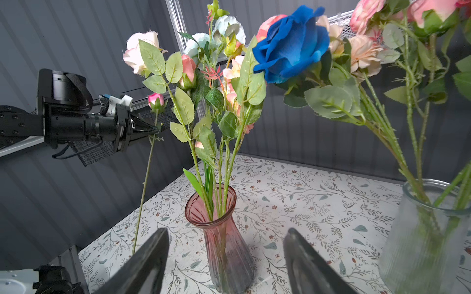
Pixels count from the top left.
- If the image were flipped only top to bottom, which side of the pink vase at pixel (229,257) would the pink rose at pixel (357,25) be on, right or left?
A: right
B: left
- A
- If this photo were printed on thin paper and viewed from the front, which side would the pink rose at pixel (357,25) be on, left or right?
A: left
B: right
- B
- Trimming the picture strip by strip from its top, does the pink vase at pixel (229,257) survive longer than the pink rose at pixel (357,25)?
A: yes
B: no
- A
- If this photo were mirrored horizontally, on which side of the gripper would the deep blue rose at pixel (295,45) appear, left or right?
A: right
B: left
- B
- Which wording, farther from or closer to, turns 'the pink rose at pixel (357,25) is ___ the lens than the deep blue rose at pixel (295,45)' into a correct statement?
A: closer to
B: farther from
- B
